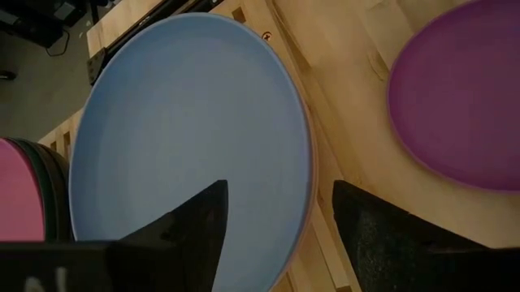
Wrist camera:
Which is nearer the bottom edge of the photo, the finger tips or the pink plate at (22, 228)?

The pink plate at (22, 228) is closer to the bottom edge than the finger tips.

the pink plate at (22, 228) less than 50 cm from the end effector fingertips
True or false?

true

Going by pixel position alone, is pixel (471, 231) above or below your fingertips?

In the picture, pixel (471, 231) is below the fingertips.

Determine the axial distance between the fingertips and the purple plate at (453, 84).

19.0 cm or so.

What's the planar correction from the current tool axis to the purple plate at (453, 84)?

Move the gripper 19.5 cm right and 2.5 cm up.

